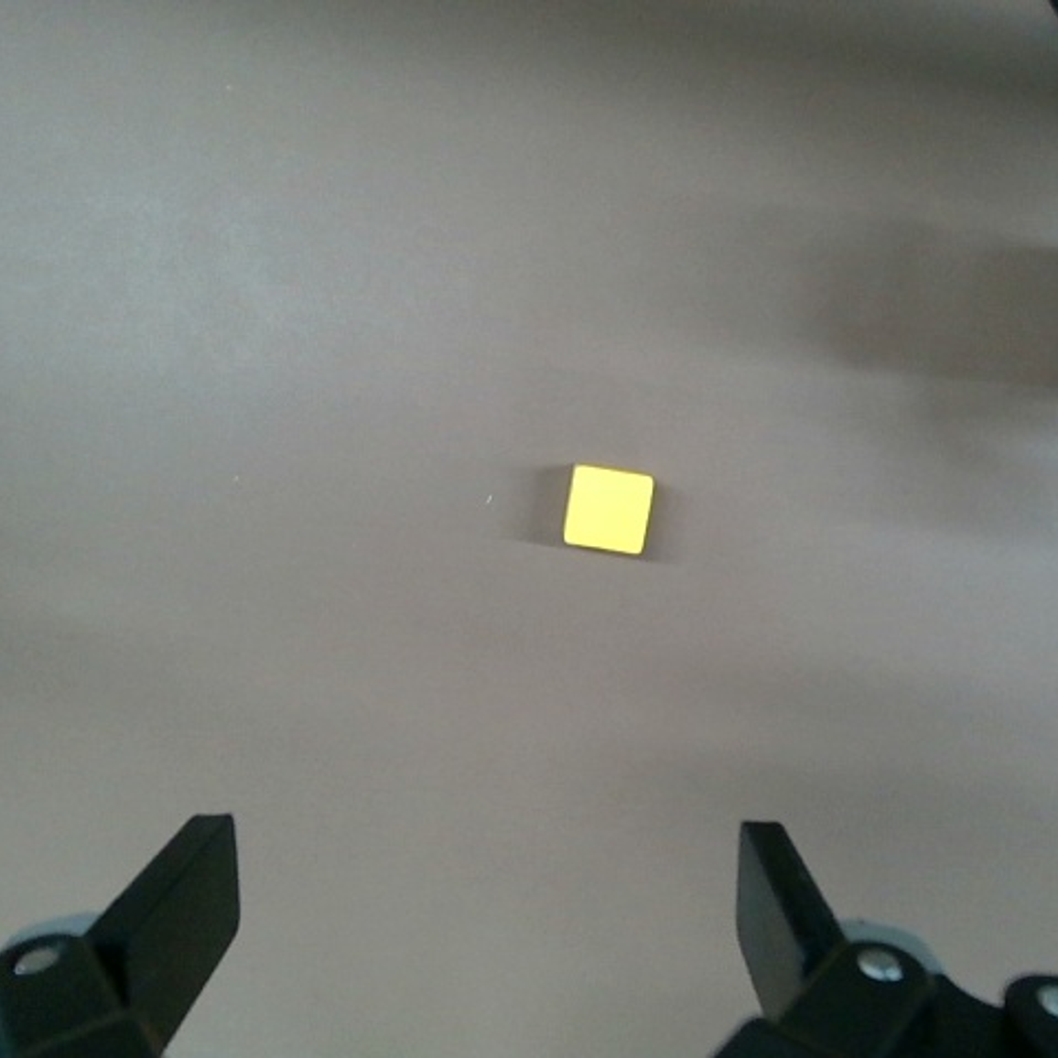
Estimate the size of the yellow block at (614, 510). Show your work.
Actual span: about 5.0 cm
Edge pixels: (570, 503), (648, 516)
Span in pixels = sqrt((648 - 570)^2 + (516 - 503)^2) = 79 px
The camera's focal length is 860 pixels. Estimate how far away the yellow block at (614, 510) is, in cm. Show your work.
Depth = focal length * actual span / span in pixels = 860 * 5.0 / 79 = 54.4 cm
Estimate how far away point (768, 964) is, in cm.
13.0
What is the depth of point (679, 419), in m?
0.580
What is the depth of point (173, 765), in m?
0.606
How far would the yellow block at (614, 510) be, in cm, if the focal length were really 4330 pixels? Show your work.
Depth = focal length * actual span / span in pixels = 4330 * 5.0 / 79 = 274.1 cm
